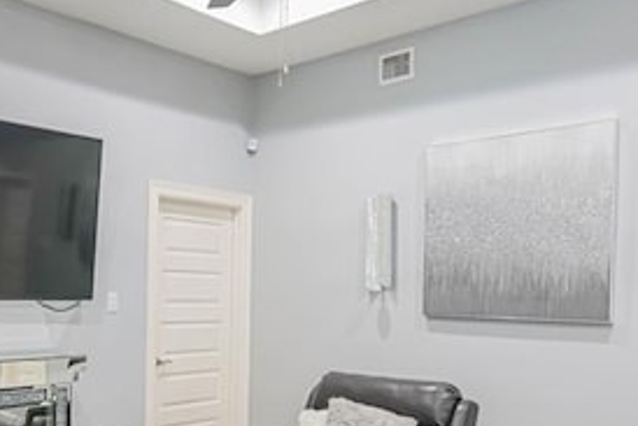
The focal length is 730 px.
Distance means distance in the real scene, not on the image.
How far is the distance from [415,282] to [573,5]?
170 centimetres

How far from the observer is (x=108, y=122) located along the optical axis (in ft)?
15.0

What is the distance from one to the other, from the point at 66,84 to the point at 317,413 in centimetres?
243

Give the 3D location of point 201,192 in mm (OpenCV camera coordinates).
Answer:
(-836, -137, 5143)

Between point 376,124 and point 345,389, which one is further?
point 376,124

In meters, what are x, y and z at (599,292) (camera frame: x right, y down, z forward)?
(1.41, 0.43, 3.99)

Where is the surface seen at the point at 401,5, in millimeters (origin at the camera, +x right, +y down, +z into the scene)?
(427, -1129, 4443)

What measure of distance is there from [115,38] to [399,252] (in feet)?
7.33

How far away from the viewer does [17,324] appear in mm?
3967

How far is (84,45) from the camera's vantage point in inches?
177

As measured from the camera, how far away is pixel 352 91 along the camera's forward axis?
5.12 meters

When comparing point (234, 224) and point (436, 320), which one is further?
point (234, 224)

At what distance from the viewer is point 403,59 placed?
4907 millimetres

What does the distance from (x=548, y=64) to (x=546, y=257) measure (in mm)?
1050

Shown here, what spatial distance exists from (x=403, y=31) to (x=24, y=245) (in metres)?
2.64

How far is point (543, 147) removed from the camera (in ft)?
14.0

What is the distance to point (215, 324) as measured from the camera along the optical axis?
17.2 feet

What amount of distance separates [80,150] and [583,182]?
2.75 meters

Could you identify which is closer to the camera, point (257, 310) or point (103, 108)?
point (103, 108)

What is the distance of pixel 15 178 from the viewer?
390 centimetres

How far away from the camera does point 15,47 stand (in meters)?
4.13
